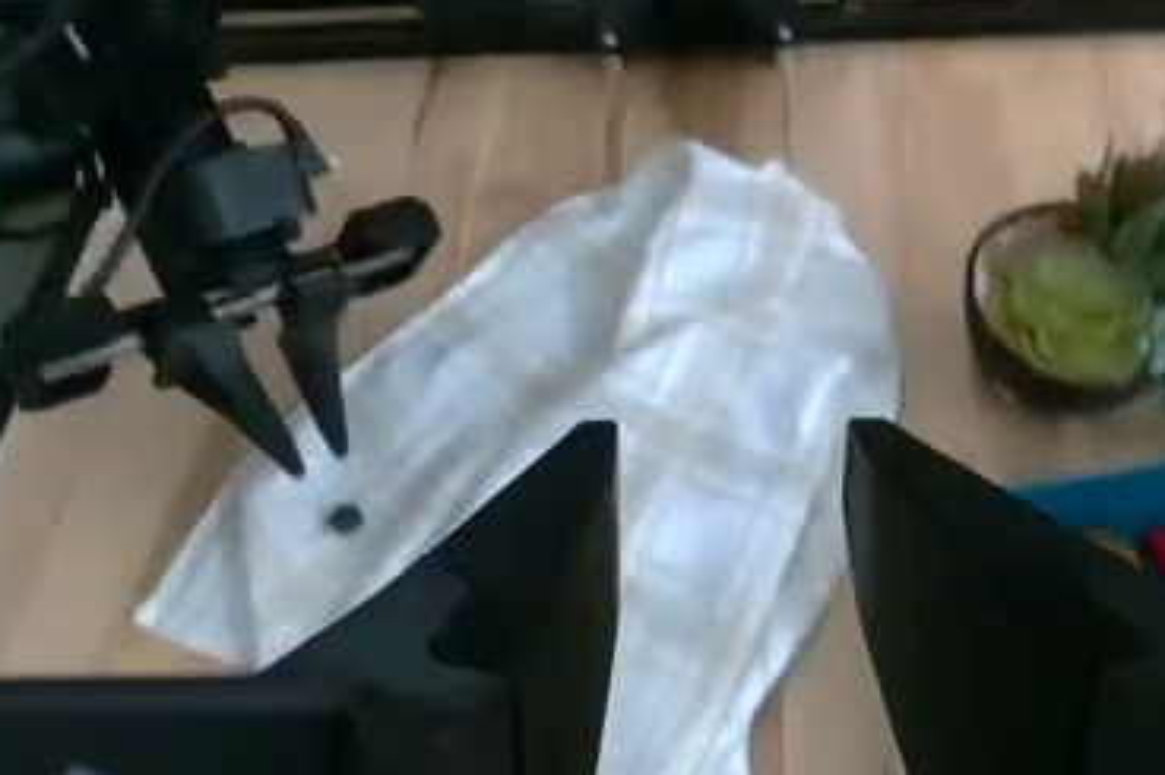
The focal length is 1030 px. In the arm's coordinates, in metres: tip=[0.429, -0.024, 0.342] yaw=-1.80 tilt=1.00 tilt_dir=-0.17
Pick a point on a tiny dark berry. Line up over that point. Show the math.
Tiny dark berry: at (337, 520)
Where the gripper would land: below the picture
Error right in the picture ≈ -0.187 m
Error up in the picture ≈ 0.148 m
Picture right, in the arm's axes = (cos(yaw), sin(yaw)) = (cos(-1.80), sin(-1.80)) = (-0.227, -0.974)
Picture up, in the arm's axes = (-sin(yaw), cos(yaw)) = (0.974, -0.227)
Move = error right * picture right + error up * picture up = -0.187 * (-0.227, -0.974) + 0.148 * (0.974, -0.227) = (0.187, 0.149) m
Goal = tip + move = (0.429, -0.024) + (0.187, 0.149) = (0.616, 0.125) m
Length of the move = sqrt(0.187^2 + 0.149^2) = 0.239 m
Lined up already (within 0.02 m)? 0.239 >= 0.02, so no
